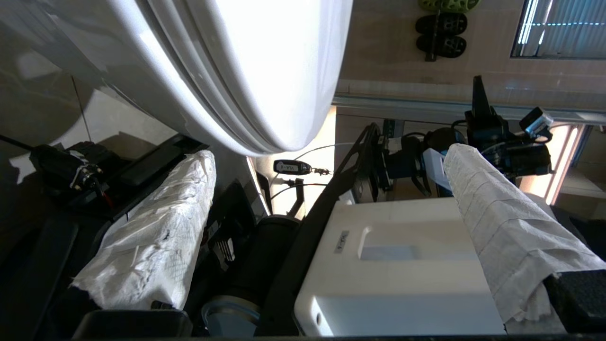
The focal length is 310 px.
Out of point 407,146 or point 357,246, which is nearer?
point 357,246

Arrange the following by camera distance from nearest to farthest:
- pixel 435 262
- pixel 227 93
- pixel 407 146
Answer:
pixel 227 93
pixel 435 262
pixel 407 146

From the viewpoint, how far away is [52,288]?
321 millimetres

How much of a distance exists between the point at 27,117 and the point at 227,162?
29.6 centimetres

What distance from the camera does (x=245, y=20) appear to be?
15.5 cm

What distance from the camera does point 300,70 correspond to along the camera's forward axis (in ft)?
0.780

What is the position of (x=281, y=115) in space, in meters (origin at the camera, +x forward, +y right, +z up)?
(0.222, -0.015, 0.042)

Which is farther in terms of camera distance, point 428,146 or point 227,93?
point 428,146

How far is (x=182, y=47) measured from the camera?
5.85 inches

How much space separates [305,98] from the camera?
0.259 meters

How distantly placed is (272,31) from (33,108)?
0.470 metres

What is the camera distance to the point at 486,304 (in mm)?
278

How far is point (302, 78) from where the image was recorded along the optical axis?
0.806 feet

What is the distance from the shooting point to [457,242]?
341 millimetres

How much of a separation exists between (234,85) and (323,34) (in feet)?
0.458

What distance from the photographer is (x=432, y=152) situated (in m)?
0.603

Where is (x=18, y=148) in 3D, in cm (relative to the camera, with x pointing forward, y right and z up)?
(44.4, -41.4, 3.7)

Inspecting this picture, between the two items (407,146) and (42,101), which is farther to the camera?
(407,146)

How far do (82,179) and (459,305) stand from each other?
1.468 feet

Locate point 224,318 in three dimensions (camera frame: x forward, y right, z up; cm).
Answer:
(40.7, -10.5, -19.2)

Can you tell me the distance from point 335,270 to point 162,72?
28.0 centimetres

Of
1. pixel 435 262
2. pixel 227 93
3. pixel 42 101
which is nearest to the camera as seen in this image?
pixel 227 93

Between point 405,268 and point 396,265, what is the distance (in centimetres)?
1.0
